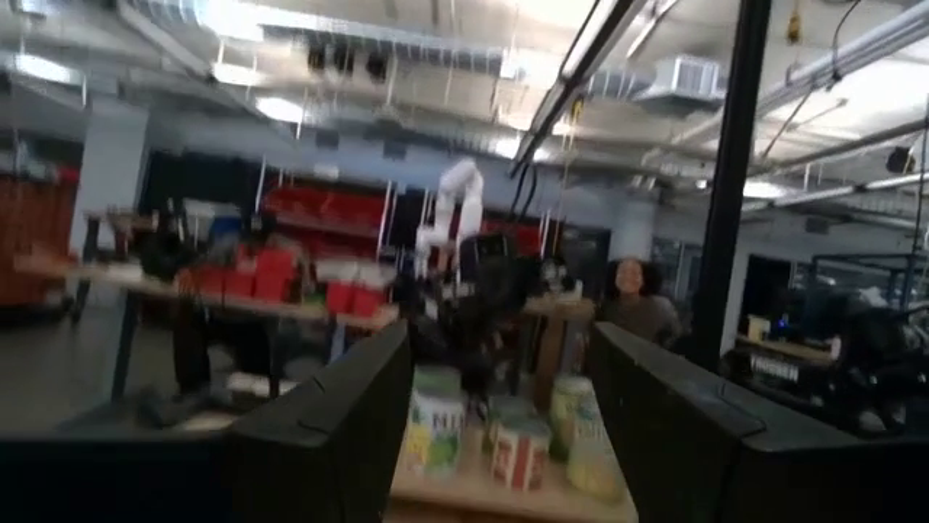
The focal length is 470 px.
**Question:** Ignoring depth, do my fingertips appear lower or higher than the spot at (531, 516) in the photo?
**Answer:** Higher.

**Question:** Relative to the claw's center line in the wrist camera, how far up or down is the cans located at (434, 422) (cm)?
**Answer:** Down: 27.3 cm.

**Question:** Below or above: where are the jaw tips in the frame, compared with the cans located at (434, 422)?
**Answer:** Above.

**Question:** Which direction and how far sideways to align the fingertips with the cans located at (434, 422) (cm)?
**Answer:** Left: 4.6 cm.

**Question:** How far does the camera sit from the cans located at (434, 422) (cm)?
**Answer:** 50.2 cm.

